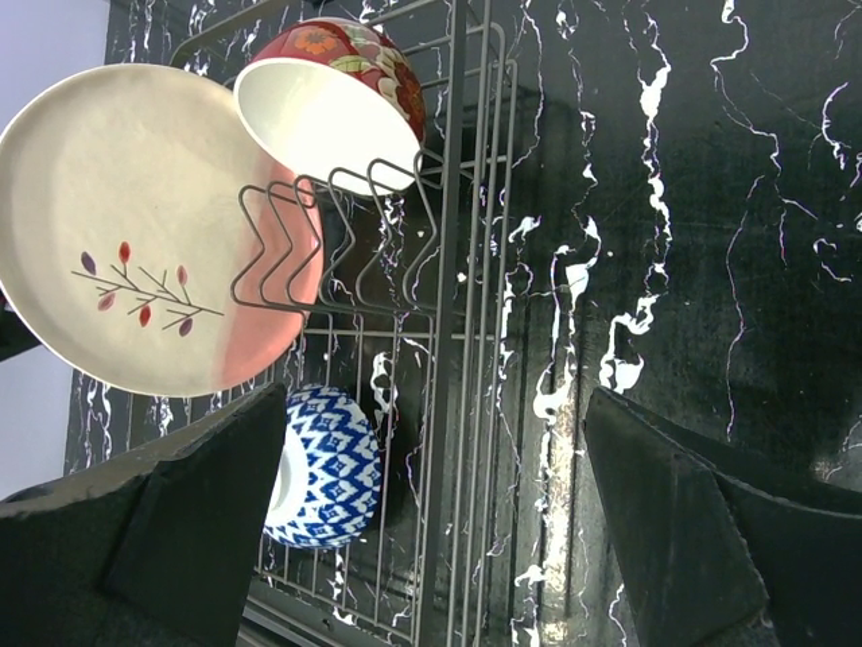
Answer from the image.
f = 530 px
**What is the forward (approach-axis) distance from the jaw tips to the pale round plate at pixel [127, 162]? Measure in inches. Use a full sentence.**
The approach depth from the fingertips to the pale round plate at pixel [127, 162] is about 7.8 inches.

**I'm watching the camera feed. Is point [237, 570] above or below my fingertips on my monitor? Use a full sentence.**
In the image, point [237, 570] is below the fingertips.

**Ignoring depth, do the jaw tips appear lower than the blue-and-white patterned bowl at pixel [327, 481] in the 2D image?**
No.

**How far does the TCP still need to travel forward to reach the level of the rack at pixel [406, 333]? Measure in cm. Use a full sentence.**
The gripper's remaining advance to be level with the rack at pixel [406, 333] is 15.8 centimeters.

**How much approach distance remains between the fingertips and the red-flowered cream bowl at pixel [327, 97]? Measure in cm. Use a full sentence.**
Depth-wise, along the approach, the red-flowered cream bowl at pixel [327, 97] lies in front of the fingers by 20.1 centimeters.

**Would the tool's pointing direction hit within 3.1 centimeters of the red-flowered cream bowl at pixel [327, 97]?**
no

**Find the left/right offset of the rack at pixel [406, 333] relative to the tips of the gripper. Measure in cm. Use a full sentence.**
The side offset from the fingertips to the rack at pixel [406, 333] works out to 1.9 centimeters left.

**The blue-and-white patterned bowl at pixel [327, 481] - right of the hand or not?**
no

